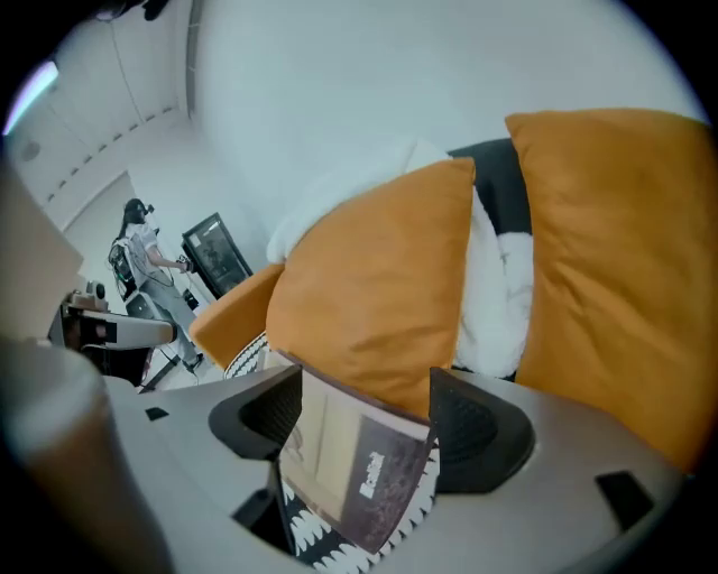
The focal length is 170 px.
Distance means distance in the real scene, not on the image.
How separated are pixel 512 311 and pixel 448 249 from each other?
121mm

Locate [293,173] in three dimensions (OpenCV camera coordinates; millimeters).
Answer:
(-266, -453, 590)

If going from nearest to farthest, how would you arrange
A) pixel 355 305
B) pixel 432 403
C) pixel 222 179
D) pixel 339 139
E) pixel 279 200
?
pixel 432 403 → pixel 355 305 → pixel 339 139 → pixel 279 200 → pixel 222 179

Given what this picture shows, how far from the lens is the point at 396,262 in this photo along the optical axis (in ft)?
0.58

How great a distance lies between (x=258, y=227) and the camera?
4.719 ft

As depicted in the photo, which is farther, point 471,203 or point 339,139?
point 339,139

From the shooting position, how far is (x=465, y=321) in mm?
192

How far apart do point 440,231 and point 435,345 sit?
0.395 ft

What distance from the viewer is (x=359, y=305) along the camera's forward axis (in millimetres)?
186

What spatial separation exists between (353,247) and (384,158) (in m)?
0.21

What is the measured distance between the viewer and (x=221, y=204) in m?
1.52

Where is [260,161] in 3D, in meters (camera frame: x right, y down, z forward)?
(-0.502, -0.628, 0.683)

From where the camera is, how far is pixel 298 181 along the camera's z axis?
603 millimetres

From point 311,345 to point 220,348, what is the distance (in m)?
0.46

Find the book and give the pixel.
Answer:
(359,470)

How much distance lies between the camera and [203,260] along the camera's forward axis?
112.7 centimetres

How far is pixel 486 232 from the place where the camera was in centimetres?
19.4

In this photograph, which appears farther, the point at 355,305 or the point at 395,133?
the point at 395,133
